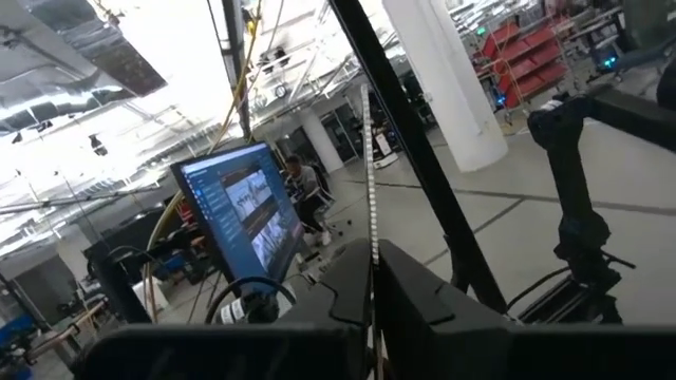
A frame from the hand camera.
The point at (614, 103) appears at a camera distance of 54.3 centimeters.
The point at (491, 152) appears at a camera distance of 428.3 centimeters.
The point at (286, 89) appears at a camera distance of 498.2 centimeters.
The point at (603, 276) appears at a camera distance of 69.1 centimeters.
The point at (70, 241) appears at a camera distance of 395.2 centimeters.
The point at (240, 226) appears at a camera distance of 87.9 centimeters.
